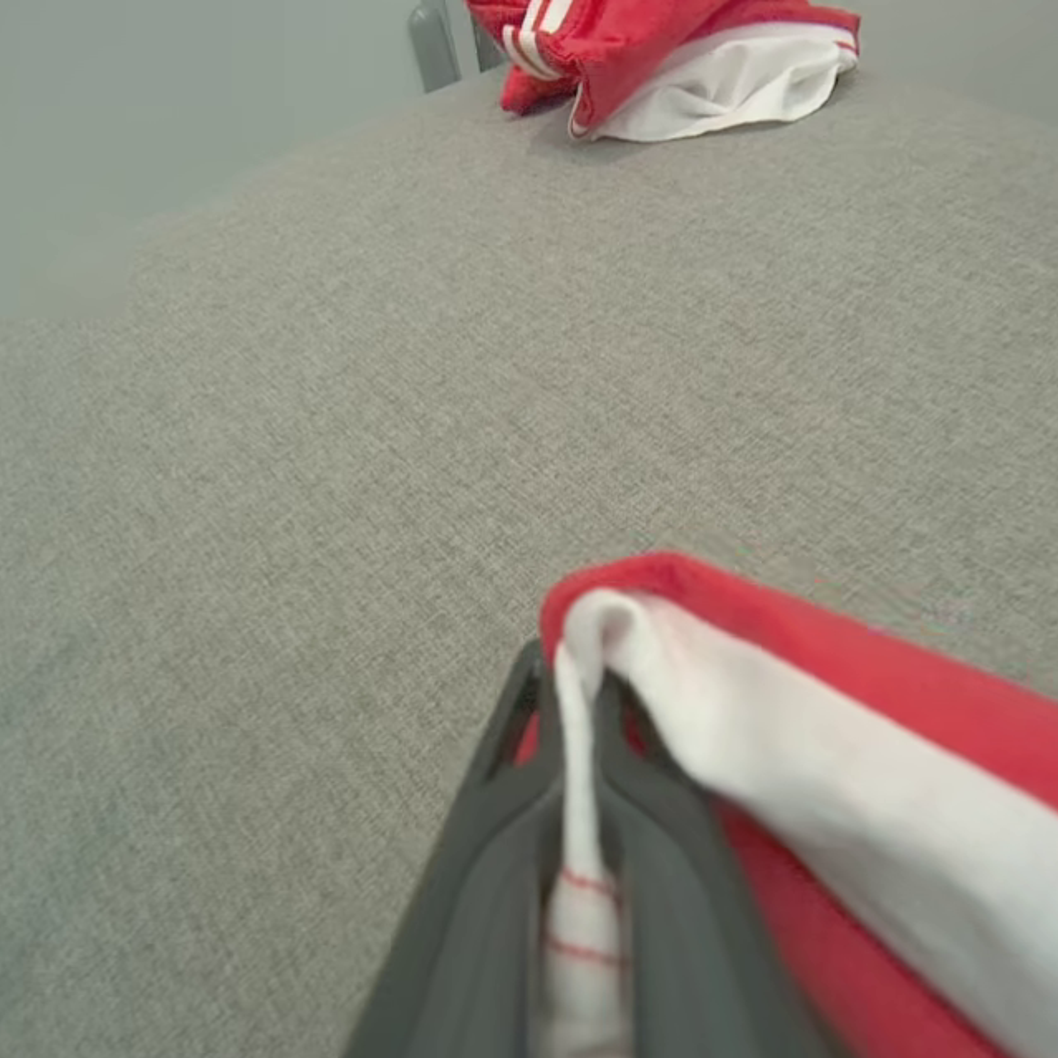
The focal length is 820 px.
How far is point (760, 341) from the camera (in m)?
0.227
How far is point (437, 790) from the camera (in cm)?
16.4
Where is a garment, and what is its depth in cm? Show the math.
Pixel: (686, 68)
Opposite edges: (510, 70), (848, 70)
Apparent span = 848 − 510 = 338 px
Physical span ≈ 14.0 cm
Depth = focal length × physical span ÷ apparent span = 820 × 14.0 ÷ 338 = 34.0 cm
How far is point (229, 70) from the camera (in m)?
0.812
